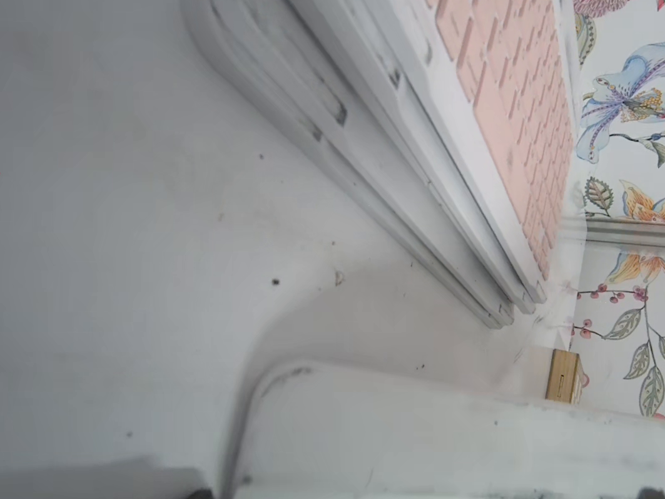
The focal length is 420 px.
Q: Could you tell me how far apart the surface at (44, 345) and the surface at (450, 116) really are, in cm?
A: Roughly 10.1 centimetres
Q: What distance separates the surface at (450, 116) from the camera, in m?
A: Roughly 0.118 metres
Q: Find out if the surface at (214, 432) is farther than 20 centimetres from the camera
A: Nope
